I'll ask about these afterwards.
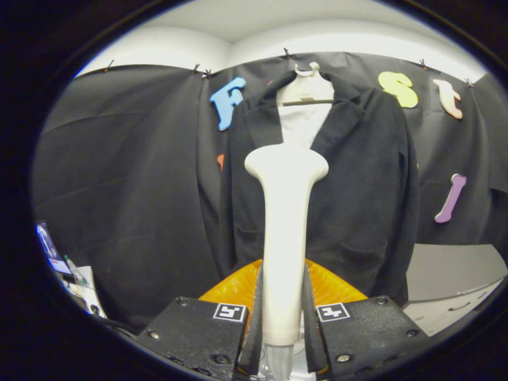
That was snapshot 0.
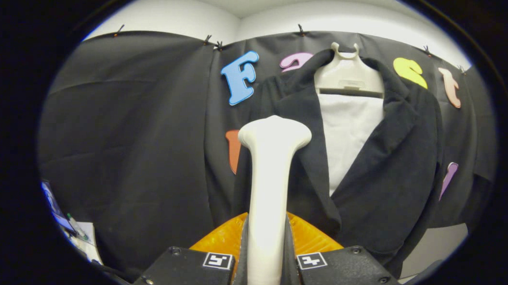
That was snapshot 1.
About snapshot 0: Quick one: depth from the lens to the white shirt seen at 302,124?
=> 0.315 m.
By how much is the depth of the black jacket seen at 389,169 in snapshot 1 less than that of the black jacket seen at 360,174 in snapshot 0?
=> 0.091 m.
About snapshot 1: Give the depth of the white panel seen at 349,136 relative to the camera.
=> 0.217 m.
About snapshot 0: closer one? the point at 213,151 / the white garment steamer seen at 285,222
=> The white garment steamer seen at 285,222.
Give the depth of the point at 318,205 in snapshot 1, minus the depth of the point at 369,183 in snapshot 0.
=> -0.033 m.
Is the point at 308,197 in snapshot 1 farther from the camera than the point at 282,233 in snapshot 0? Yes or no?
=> Yes.
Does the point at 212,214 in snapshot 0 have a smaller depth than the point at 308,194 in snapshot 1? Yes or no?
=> No.
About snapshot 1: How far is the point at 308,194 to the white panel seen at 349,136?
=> 0.130 m.
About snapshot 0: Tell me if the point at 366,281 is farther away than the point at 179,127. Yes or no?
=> No.
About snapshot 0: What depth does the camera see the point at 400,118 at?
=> 0.212 m.
